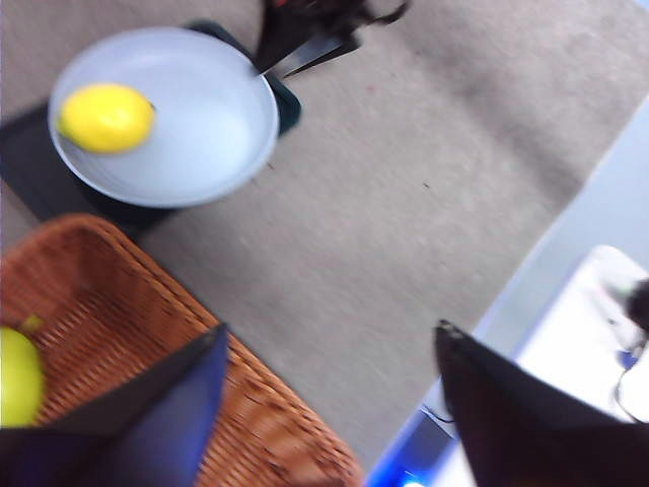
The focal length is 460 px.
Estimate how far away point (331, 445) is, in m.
0.312
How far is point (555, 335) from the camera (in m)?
0.446
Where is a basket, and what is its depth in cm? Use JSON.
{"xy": [116, 314], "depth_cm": 37.3}
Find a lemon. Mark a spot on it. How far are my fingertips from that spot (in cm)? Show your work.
Where the fingertips would meet: pixel (331, 337), depth ≈ 13.3 cm
Lemon: pixel (106, 117), depth ≈ 39.5 cm
Forward = object depth - fingertip depth = 39.5 - 13.3 = 26.2 cm
Right of the fingertips ≈ -19.2 cm
Down from the fingertips ≈ -13.5 cm
Straight-line distance = sqrt(forward^2 + right^2 + down^2) = sqrt(26.2^2 + (-19.2)^2 + (-13.5)^2) = 35.2 cm
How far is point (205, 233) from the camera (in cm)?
42.6
